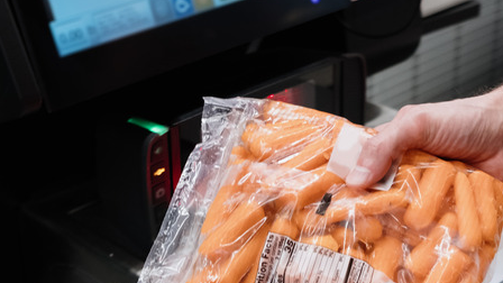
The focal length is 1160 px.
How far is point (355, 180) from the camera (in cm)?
77.8
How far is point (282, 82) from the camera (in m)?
1.000
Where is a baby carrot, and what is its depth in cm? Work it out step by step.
Pixel: (365, 204)
Edge pixels: (325, 213), (405, 197)
Apparent size = sqrt((405 - 325)^2 + (213 - 197)^2) = 82 px
Real size ≈ 5.5 cm
Depth = focal length * real size / apparent size = 1160 * 5.5 / 82 = 77.8 cm
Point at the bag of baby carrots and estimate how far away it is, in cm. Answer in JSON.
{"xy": [322, 253], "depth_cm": 75.4}
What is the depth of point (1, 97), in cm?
85.5
